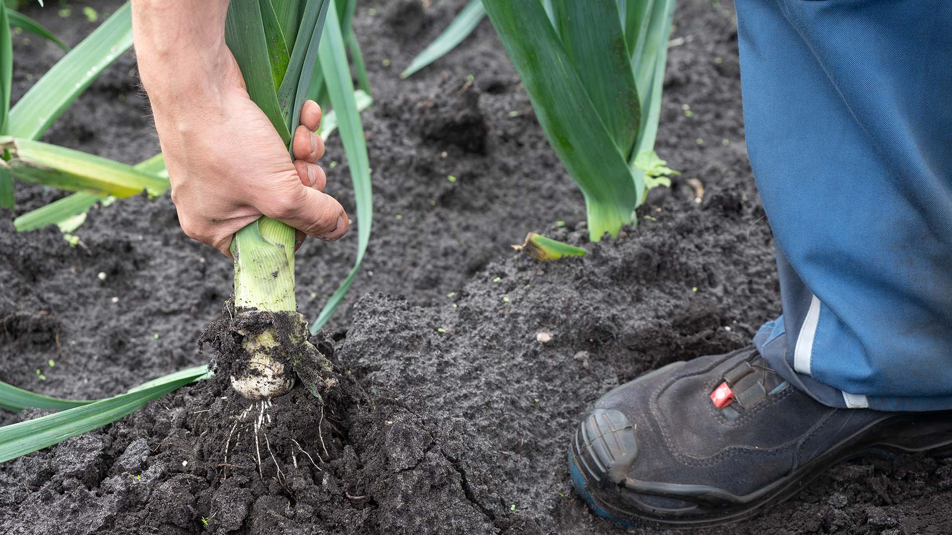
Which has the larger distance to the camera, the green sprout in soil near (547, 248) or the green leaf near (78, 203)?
The green leaf
